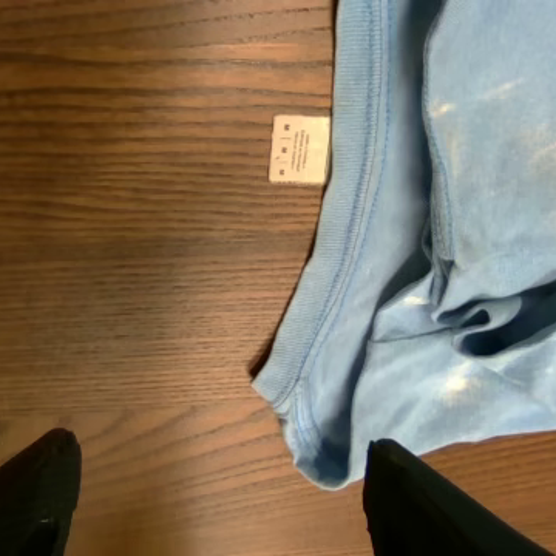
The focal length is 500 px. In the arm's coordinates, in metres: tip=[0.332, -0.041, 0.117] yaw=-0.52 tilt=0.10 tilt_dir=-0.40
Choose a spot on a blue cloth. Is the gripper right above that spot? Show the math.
Blue cloth: at (504, 311)
Where the gripper would land: (193, 230)
Gap right in the picture ≈ 0.141 m
Gap up in the picture ≈ -0.039 m
Picture right, in the arm's axes = (cos(yaw), sin(yaw)) = (cos(-0.52), sin(-0.52)) = (0.868, -0.497)
Picture up, in the arm's axes = (-sin(yaw), cos(yaw)) = (0.497, 0.868)
Move = gap right · picture right + gap up · picture up = 0.141 · (0.868, -0.497) + (-0.039) · (0.497, 0.868) = (0.103, -0.104) m
New position = tip + move = (0.332, -0.041) + (0.103, -0.104) = (0.435, -0.145) m
Length of the move = √(0.103² + (-0.104)²) = 0.146 m
Lined up (within 0.02 m)? 0.146 ≥ 0.02, so no
